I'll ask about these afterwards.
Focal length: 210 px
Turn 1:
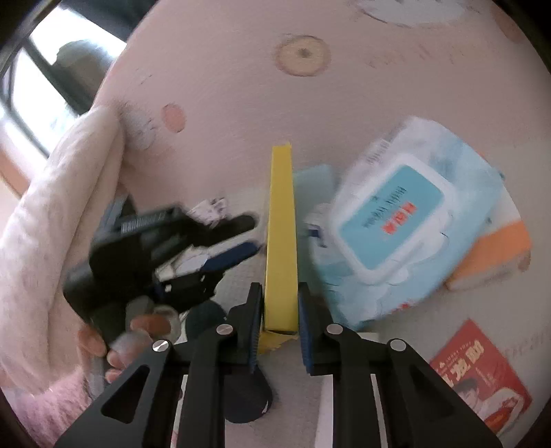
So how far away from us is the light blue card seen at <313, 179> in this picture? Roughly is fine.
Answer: 286mm
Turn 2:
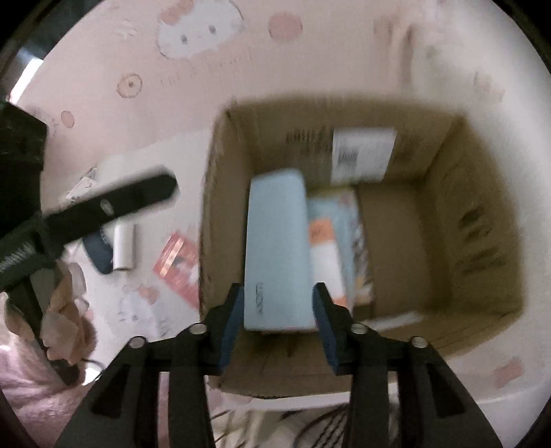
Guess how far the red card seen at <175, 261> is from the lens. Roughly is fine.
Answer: 337mm
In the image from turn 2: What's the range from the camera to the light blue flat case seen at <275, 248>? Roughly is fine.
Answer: 191mm
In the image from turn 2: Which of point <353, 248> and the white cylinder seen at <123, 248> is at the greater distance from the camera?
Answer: The white cylinder seen at <123, 248>
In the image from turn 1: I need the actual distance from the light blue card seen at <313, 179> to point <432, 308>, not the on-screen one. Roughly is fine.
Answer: 220mm
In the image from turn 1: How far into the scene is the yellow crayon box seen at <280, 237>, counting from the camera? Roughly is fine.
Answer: 132mm
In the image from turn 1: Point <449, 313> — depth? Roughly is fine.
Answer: 120mm
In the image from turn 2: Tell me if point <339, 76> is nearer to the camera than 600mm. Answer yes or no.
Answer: Yes
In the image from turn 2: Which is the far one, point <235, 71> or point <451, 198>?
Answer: Point <235, 71>
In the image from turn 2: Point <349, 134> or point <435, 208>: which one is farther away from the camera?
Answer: Point <435, 208>
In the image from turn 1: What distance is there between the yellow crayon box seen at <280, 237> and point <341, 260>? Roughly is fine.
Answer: 49mm
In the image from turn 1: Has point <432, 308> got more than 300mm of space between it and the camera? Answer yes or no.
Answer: No
